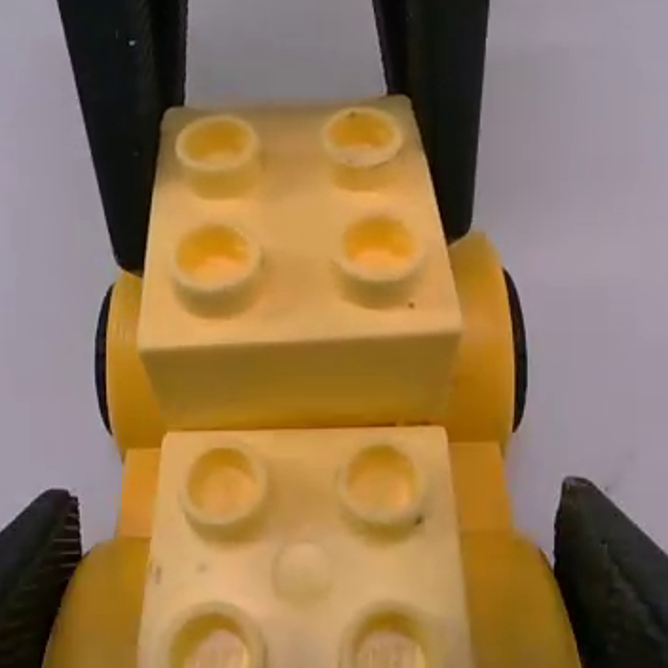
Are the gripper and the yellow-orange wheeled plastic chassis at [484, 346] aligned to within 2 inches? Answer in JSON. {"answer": true}
